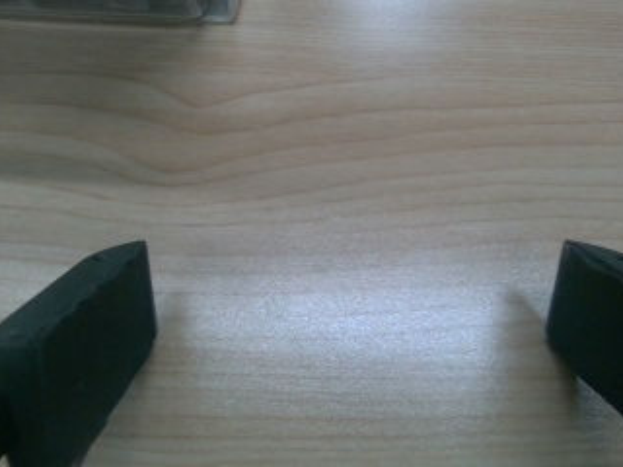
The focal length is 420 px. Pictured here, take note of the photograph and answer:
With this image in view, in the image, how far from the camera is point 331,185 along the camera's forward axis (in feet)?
0.386

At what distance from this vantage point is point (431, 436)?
0.296ft

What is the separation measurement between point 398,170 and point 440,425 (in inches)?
2.61

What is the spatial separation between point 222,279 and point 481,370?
6.5cm

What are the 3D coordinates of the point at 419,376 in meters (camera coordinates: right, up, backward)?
(0.025, -0.032, -0.096)

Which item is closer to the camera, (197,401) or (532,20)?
(197,401)

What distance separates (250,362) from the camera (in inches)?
3.82

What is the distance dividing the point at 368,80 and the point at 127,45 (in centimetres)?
8.2

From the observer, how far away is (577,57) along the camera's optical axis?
139 millimetres

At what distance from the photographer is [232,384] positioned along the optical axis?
9.5 centimetres

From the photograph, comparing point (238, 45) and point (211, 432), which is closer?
point (211, 432)

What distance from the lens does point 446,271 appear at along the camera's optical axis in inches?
4.20

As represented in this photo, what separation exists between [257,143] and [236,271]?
1.58 inches

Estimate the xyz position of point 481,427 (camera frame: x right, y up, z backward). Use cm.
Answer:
(3.7, -4.2, -9.1)

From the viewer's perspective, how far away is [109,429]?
91 mm

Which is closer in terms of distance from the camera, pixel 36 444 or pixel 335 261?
pixel 36 444

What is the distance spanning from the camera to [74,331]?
6.2 cm
